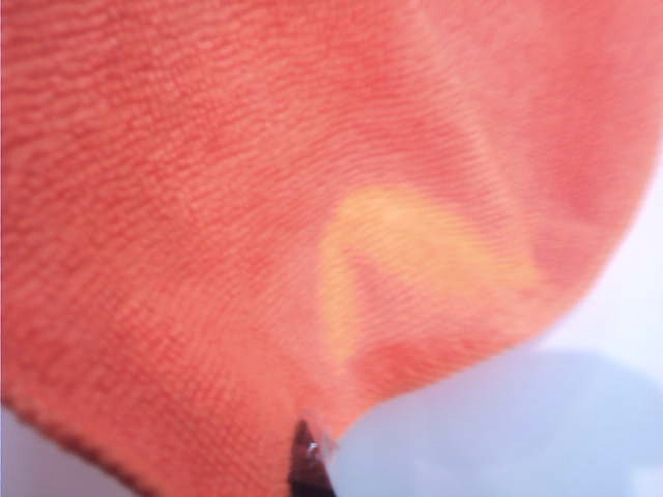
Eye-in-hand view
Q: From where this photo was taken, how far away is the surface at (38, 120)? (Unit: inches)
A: 2.6
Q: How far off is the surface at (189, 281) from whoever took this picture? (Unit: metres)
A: 0.089
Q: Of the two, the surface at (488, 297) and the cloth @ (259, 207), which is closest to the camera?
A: cloth @ (259, 207)
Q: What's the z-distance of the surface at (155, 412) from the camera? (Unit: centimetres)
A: 7.6
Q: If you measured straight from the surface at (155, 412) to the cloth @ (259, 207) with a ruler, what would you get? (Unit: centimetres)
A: 4.6
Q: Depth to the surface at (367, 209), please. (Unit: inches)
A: 4.8
